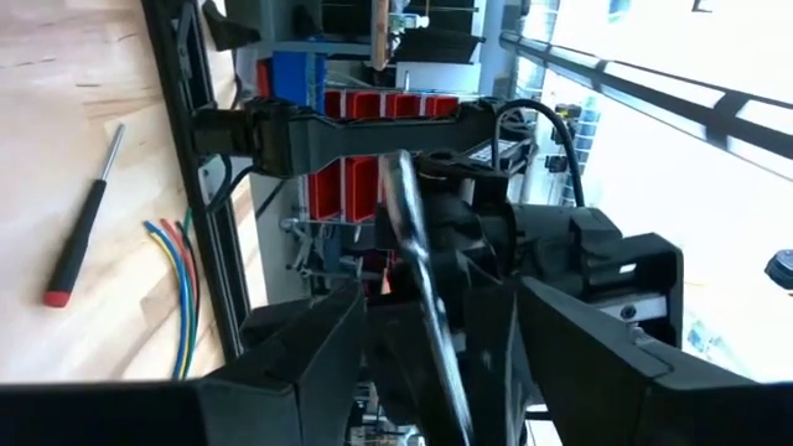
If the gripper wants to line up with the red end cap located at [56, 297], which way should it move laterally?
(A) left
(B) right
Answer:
(A)
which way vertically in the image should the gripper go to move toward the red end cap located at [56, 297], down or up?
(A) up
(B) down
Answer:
(B)
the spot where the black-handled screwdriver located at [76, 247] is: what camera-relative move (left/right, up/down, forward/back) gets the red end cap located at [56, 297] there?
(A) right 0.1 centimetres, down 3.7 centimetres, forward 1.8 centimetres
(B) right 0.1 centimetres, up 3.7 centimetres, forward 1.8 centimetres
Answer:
(B)
